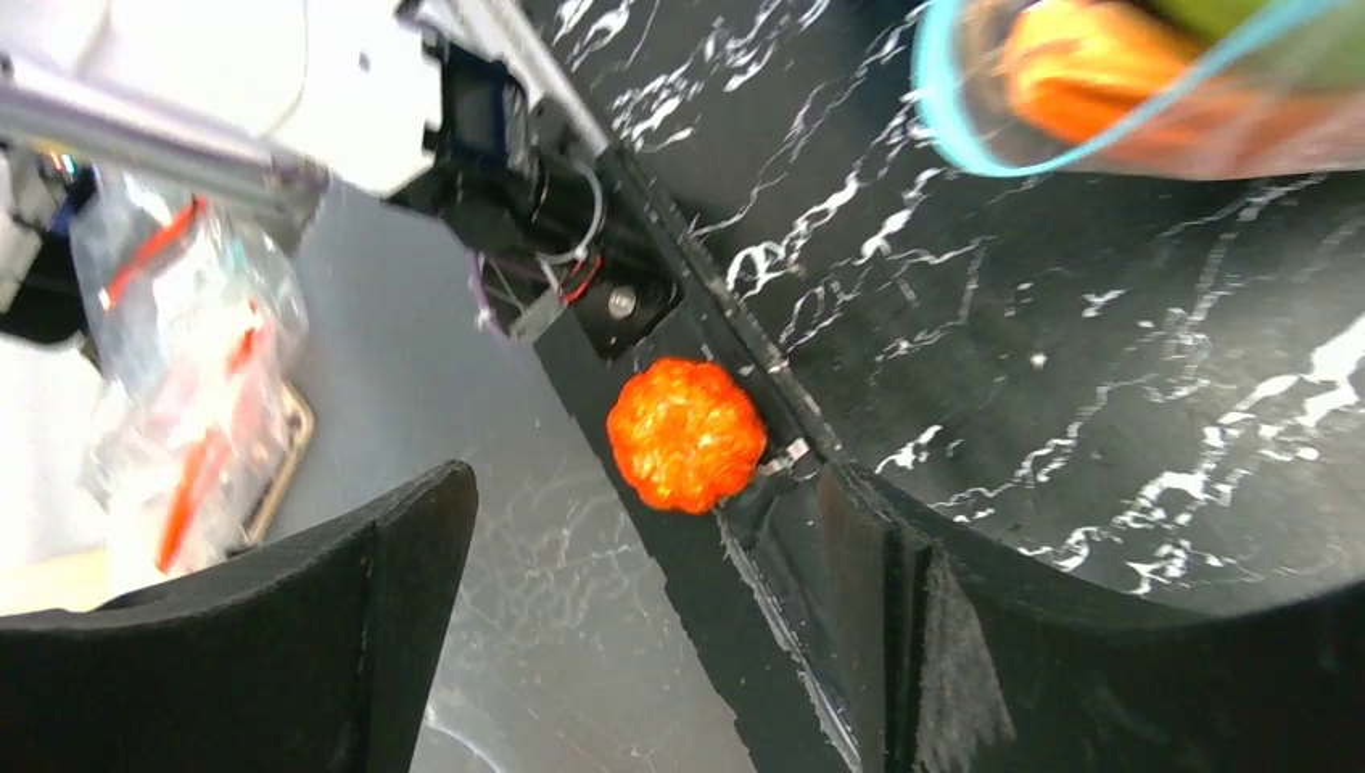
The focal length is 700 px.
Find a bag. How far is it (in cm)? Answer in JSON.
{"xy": [1045, 92], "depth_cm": 17.3}
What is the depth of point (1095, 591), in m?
0.07
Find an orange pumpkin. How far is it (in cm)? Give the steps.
Position in the image: (684, 427)
Endpoints: (645, 373), (724, 496)
Size in the image = √((724 - 645)² + (496 - 373)²) = 146 px
Physical size ≈ 7.3 cm
Depth = focal length · physical size / size in the image = 700 · 7.3 / 146 = 35.0 cm
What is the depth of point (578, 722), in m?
0.43
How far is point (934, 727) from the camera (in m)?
0.09
